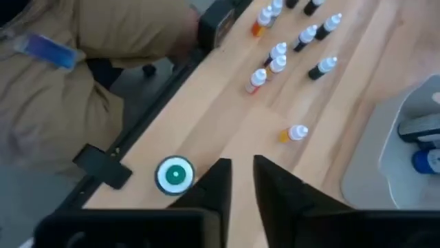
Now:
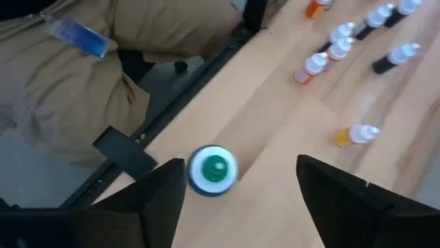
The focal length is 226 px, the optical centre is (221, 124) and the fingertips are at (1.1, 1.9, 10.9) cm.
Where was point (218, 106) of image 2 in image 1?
[181, 119]
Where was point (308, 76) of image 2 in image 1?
[254, 87]
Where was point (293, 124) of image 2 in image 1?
[246, 128]
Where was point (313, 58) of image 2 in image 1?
[256, 73]
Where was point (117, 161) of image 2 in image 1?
[96, 174]
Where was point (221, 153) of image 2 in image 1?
[180, 162]
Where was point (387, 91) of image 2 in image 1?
[321, 94]
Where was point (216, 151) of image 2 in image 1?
[176, 162]
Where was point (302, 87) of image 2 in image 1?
[252, 96]
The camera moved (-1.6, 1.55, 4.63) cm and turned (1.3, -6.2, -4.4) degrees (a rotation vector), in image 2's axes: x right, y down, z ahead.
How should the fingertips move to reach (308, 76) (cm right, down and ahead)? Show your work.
In image 1: (254, 87)
Lens distortion: small
With the camera's turn undone = (254, 87) rotated by (-1.3, 6.2, 4.4) degrees = (282, 95)
Parallax in x = 282 − 308 = -26 px
Pixels from centre = 282 − 221 = 61 px
Depth = (focal length × move right − pixels from centre × move ahead) / parallax = (226 × (-1.6) − 61 × 4.63) / (-26) = (-361.6 − 282.43) / (-26) = -644.03 / (-26) = 24.8 cm
Right of the camera = (x − centre x) × depth / focal length = (308 − 221) × 24.8 / 226 = 9.5 cm
Down from the camera = (y − centre y) × depth / focal length = (76 − 124) × 24.8 / 226 = -5.3 cm
From the fingertips = (right, down, depth) − fingertips = (9.5, -5.3, 24.8) − (1.1, 1.9, 10.9) = (8.4, -7.2, 13.9) cm
Would closing now pinch that exact spot? no
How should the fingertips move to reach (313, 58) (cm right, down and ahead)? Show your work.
In image 1: (256, 73)
Lens distortion: small
With the camera's turn undone = (256, 73) rotated by (-1.3, 6.2, 4.4) degrees = (285, 81)
Parallax in x = 285 − 313 = -28 px
Pixels from centre = 285 − 221 = 64 px
Depth = (focal length × move right − pixels from centre × move ahead) / parallax = (226 × (-1.6) − 64 × 4.63) / (-28) = (-361.6 − 296.32) / (-28) = -657.92 / (-28) = 23.5 cm
Right of the camera = (x − centre x) × depth / focal length = (313 − 221) × 23.5 / 226 = 9.6 cm
Down from the camera = (y − centre y) × depth / focal length = (58 − 124) × 23.5 / 226 = -6.9 cm
From the fingertips = (right, down, depth) − fingertips = (9.6, -6.9, 23.5) − (1.1, 1.9, 10.9) = (8.5, -8.8, 12.6) cm
Would closing now pinch that exact spot? no
